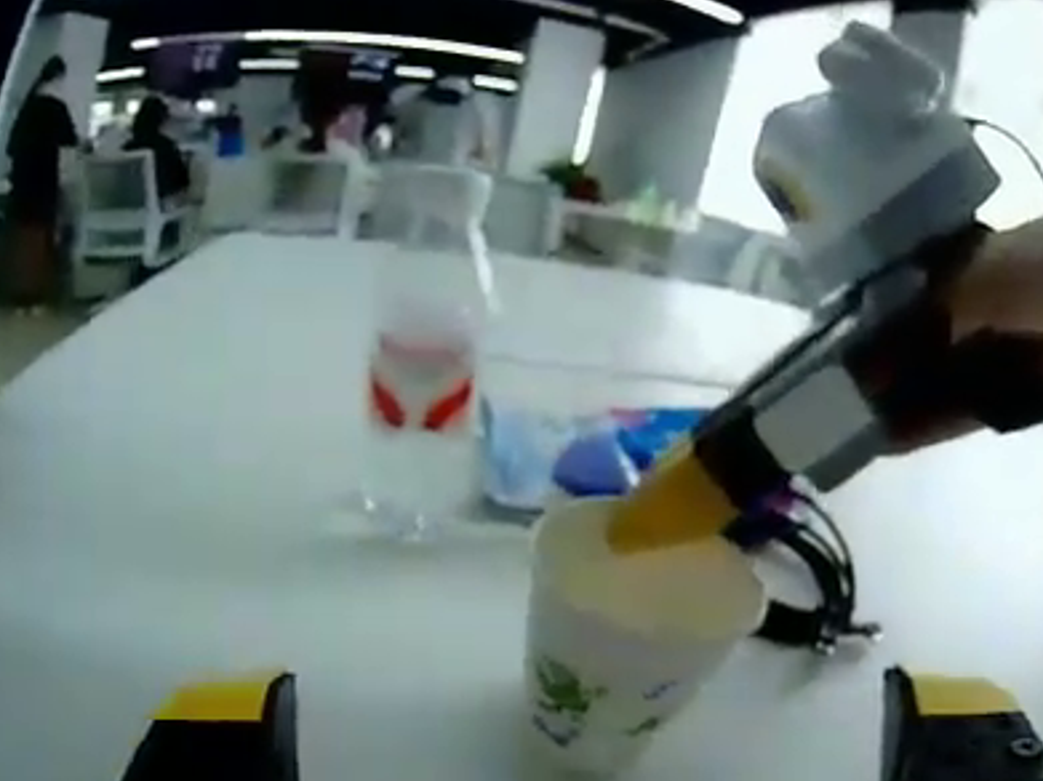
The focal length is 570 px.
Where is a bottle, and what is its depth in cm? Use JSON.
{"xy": [438, 275], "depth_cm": 22.1}
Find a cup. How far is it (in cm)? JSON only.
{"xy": [633, 633], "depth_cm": 13.7}
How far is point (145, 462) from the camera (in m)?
0.269
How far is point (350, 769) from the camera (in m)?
0.159
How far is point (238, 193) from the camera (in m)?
4.027
